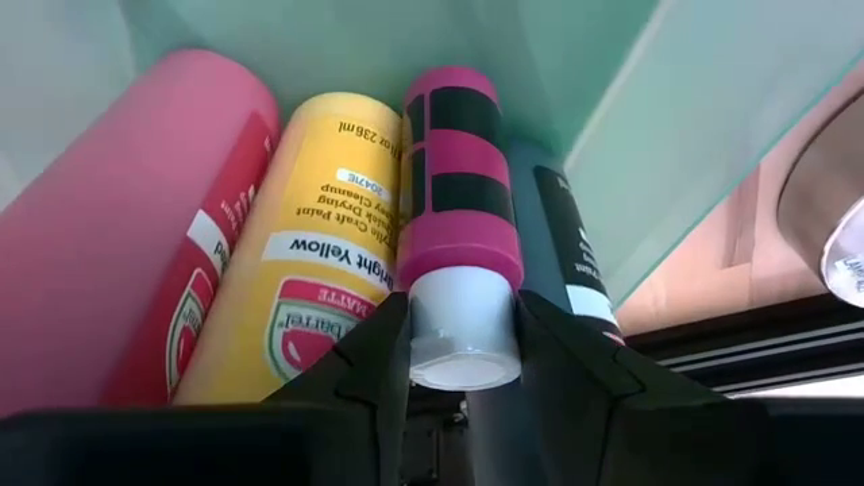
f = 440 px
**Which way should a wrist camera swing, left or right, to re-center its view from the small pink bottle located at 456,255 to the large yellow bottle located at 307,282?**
left

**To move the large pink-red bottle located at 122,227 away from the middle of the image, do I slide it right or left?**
left

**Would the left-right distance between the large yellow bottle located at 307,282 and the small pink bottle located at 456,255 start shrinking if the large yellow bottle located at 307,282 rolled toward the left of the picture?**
no

